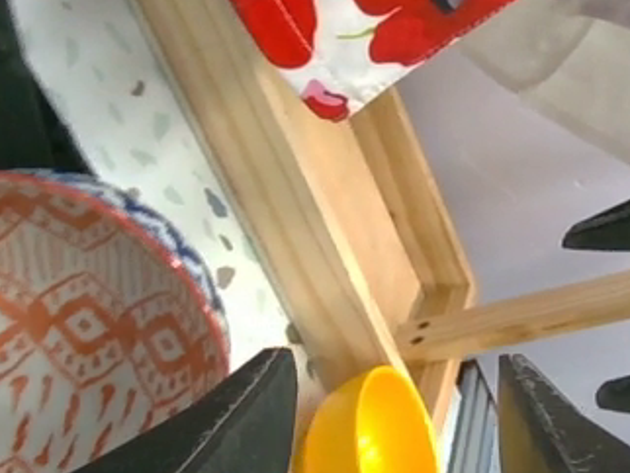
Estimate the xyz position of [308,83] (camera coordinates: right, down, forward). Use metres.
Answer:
(-0.002, -0.048, 0.243)

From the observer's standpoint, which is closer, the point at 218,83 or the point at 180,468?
the point at 180,468

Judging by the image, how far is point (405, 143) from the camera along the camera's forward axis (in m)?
0.657

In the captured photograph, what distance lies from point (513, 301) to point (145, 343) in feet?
1.266

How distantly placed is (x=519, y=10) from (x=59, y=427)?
0.894ft

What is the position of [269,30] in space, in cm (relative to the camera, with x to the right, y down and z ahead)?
(-1.3, -6.3, 23.7)

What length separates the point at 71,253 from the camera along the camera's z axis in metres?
0.258

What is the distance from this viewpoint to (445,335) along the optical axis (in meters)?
0.589

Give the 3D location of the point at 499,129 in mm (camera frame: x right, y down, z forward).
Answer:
(164, -95, 663)

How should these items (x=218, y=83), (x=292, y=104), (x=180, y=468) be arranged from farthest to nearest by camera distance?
(x=292, y=104)
(x=218, y=83)
(x=180, y=468)

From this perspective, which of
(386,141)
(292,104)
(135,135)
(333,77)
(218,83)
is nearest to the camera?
(333,77)

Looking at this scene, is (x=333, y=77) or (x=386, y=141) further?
(x=386, y=141)

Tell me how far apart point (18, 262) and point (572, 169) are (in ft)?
1.703

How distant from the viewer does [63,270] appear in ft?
0.855

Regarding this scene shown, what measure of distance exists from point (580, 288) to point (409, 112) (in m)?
0.226

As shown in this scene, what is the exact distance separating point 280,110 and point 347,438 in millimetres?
189

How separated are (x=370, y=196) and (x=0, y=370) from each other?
431mm

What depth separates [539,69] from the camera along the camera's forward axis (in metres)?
0.365

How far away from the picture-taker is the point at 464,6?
0.231m

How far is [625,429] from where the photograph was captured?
0.774 metres

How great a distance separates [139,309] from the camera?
0.258 m

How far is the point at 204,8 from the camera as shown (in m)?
0.427

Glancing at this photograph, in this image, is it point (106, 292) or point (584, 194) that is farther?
point (584, 194)
